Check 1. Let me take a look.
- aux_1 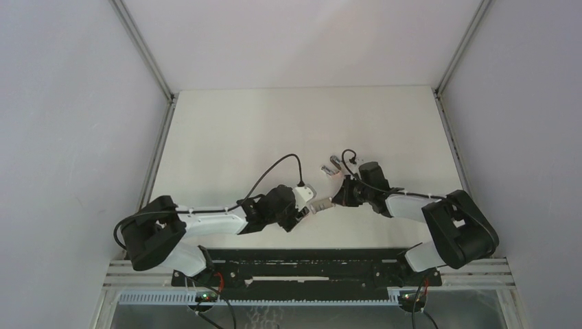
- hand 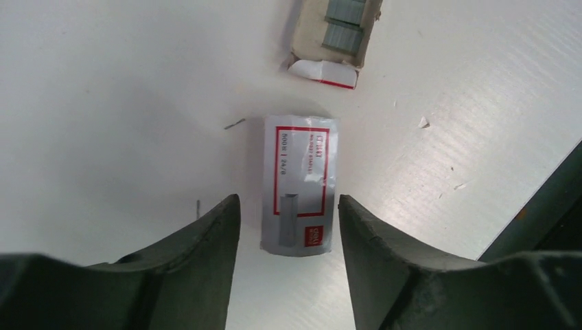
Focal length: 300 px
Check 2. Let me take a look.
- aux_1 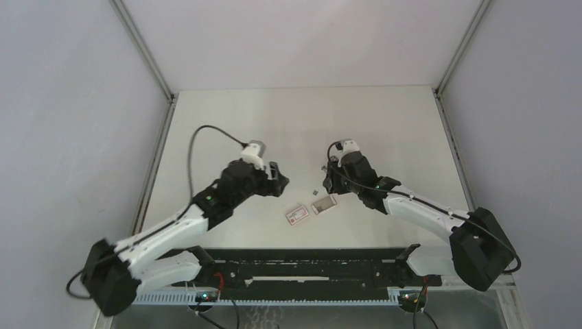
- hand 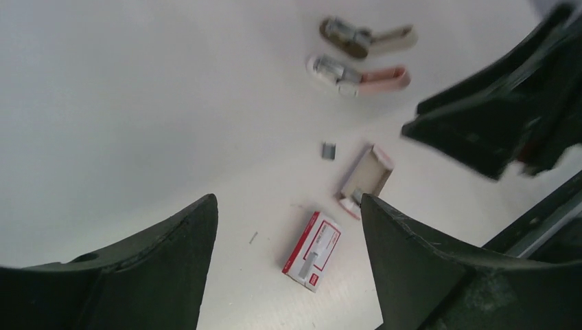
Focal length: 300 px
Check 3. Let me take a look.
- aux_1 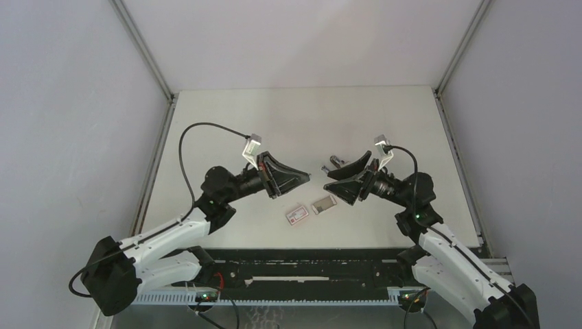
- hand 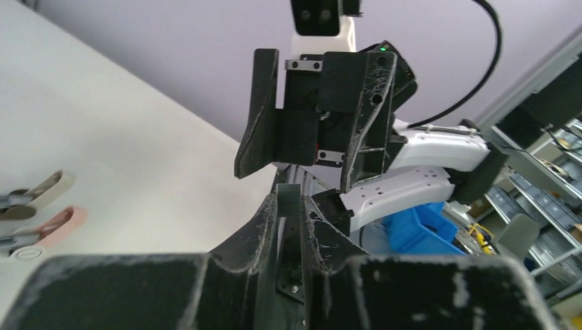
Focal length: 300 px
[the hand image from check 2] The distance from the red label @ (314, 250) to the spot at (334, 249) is 2.6 cm.
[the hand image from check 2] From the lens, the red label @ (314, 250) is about 28.0 cm away.
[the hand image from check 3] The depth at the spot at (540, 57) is 64.5 cm.
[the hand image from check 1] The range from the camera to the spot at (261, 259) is 16.8 cm.
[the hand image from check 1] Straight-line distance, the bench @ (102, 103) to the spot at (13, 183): 7.4 cm.
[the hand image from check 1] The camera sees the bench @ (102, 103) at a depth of 16.2 cm.
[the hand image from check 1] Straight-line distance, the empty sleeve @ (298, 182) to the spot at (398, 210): 6.0 cm.
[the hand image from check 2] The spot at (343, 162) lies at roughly 33.2 cm from the camera.
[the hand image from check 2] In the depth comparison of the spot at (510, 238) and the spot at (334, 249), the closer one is the spot at (334, 249).
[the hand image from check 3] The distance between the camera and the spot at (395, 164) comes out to 40.8 cm.
